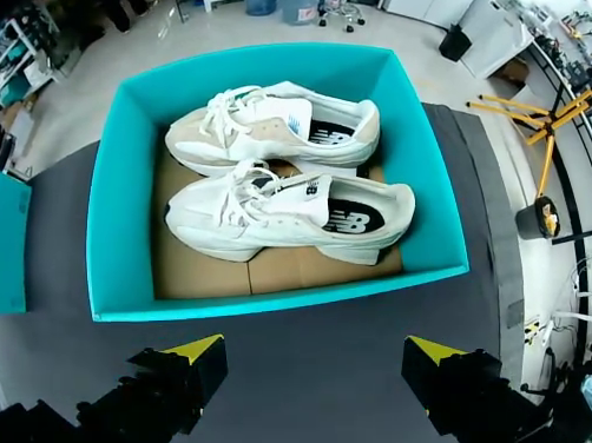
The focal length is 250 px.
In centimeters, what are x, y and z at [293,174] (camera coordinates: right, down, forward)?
(-0.5, -6.6, 34.6)

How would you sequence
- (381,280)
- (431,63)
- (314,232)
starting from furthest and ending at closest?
(431,63) → (314,232) → (381,280)

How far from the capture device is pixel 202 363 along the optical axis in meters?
0.078

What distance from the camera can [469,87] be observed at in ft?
4.937

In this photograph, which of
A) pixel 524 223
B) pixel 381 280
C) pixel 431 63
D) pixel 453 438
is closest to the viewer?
pixel 381 280

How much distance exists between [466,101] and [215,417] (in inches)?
88.44

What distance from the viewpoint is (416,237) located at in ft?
0.913

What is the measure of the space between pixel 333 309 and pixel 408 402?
0.202m

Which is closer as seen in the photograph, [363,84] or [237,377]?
[237,377]

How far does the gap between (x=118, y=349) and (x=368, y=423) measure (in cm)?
40.8

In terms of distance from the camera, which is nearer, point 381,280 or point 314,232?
point 381,280

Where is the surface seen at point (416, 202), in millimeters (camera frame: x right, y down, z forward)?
(144, -26, 272)

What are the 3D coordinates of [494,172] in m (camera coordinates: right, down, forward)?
(0.405, -0.117, 0.386)

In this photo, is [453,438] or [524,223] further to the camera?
[524,223]

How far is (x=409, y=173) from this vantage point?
28.1cm

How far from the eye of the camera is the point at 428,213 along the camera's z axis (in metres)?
0.250

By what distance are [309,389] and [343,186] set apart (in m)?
0.270

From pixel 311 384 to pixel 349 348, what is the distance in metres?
0.074

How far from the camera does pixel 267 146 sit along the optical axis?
0.868ft

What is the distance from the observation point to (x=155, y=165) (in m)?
0.347

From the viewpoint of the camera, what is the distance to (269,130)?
0.816ft

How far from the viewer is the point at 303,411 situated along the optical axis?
271 mm

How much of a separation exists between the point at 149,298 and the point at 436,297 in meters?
0.417
